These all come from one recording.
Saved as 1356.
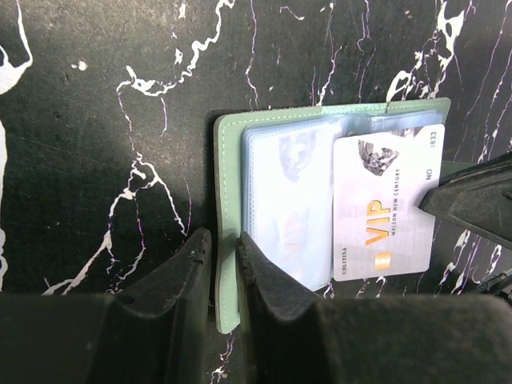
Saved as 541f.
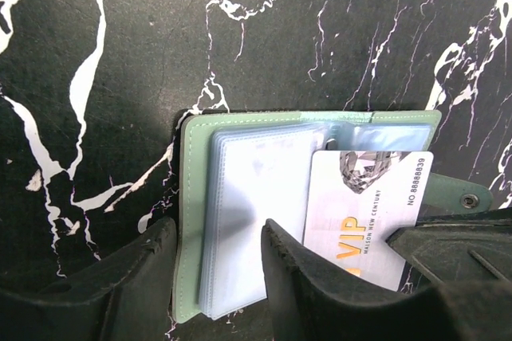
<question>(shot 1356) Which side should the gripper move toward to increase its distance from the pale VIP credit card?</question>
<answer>Left.</answer>
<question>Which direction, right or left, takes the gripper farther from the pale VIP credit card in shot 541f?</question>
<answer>Left.</answer>
